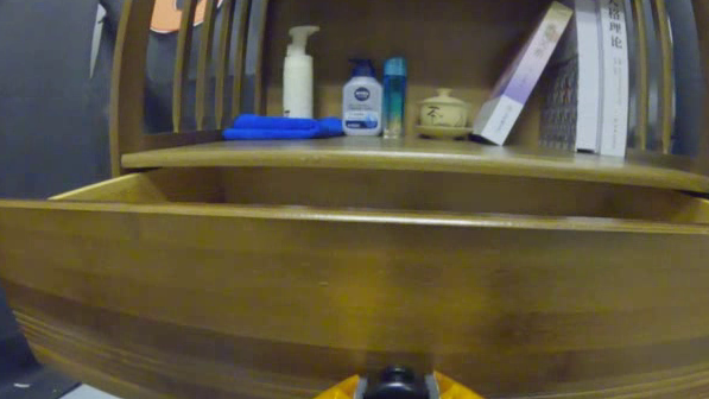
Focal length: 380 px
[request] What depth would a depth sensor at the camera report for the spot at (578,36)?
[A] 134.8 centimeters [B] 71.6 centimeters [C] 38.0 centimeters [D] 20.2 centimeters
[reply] C
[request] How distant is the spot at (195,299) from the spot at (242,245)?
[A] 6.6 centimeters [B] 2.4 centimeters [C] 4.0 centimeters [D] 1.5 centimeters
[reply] C
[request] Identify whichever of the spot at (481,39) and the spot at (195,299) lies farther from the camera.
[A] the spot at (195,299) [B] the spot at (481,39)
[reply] B
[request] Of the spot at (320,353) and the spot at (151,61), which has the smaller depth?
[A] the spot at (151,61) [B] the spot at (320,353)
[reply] B
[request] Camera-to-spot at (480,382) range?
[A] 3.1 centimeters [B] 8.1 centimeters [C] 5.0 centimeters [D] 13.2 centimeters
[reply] D
